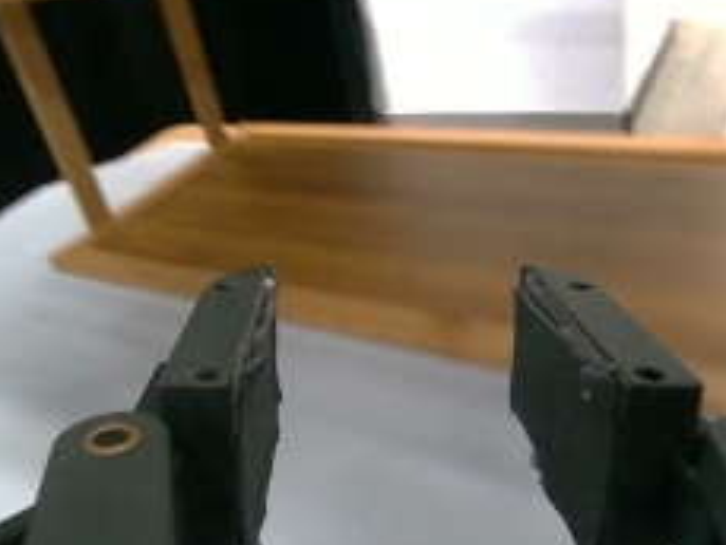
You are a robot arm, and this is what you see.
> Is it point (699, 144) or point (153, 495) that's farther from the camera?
Of the pair point (699, 144) and point (153, 495), the one farther out is point (699, 144).
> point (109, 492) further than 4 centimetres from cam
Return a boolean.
true
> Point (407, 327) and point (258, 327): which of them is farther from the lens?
Depth comparison of point (407, 327) and point (258, 327): the farther is point (407, 327).
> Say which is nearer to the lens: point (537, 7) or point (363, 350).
Of point (537, 7) and point (363, 350), the one in front from the camera's view is point (363, 350).
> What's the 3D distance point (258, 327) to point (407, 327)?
Point (407, 327) lies at a distance from point (258, 327) of about 24.9 centimetres.
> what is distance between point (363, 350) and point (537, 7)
The straight-line distance between point (363, 350) and point (537, 7) is 169.9 centimetres.
